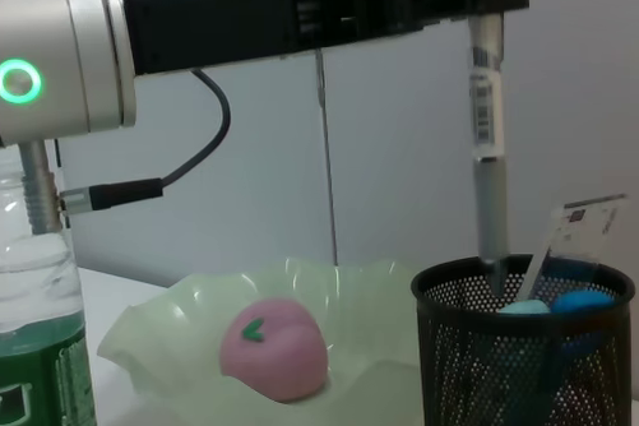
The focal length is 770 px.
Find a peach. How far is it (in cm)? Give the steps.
Location: (267, 348)
Endpoints: (232, 324), (328, 373)
Apparent size = sqrt((328 - 232)**2 + (373 - 324)**2) = 108 px
True size ~ 6.5 cm
Depth = focal length * true size / apparent size = 770 * 6.5 / 108 = 46.3 cm
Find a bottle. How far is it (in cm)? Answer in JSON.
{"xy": [24, 356], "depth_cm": 35.1}
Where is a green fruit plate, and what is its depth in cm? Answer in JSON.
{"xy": [157, 343], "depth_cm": 46.9}
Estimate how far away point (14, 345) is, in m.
0.35
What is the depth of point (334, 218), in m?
0.56
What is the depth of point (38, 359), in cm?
35.3
